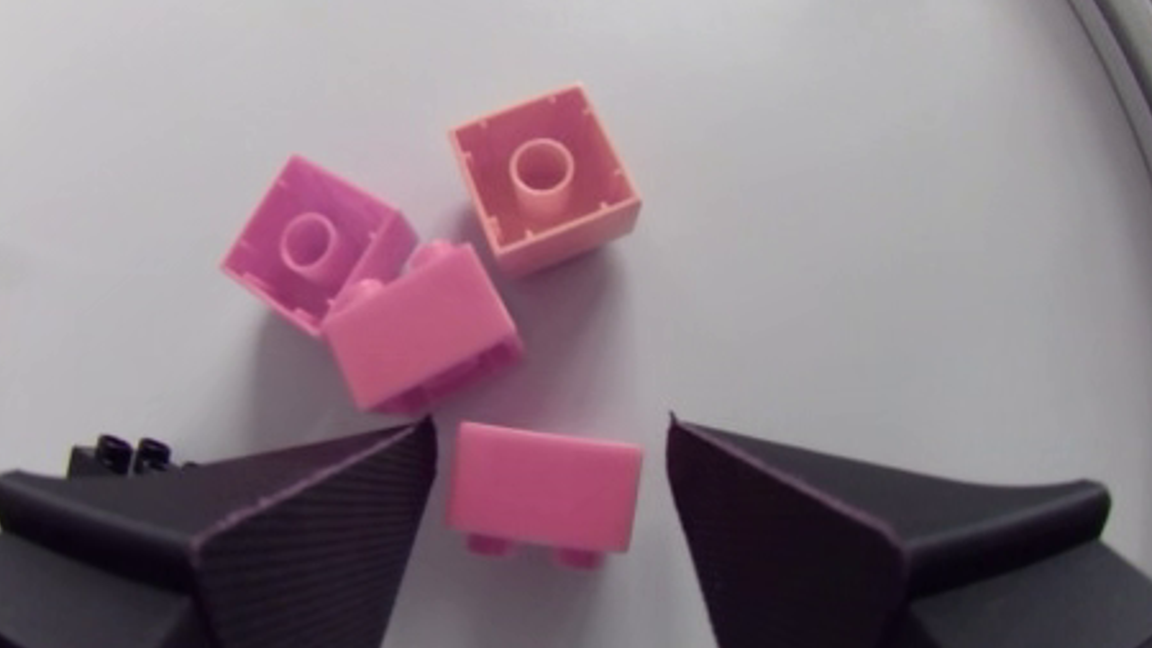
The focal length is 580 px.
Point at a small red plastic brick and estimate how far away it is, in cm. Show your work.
Pixel: (549, 485)
Edge pixels: (451, 479), (637, 504)
Span in pixels = sqrt((637 - 451)^2 + (504 - 479)^2) = 188 px
Real span: about 3.2 cm
Depth = focal length * real span / span in pixels = 580 * 3.2 / 188 = 9.9 cm
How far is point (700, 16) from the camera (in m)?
0.154
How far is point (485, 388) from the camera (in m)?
0.128
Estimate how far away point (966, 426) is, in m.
0.121
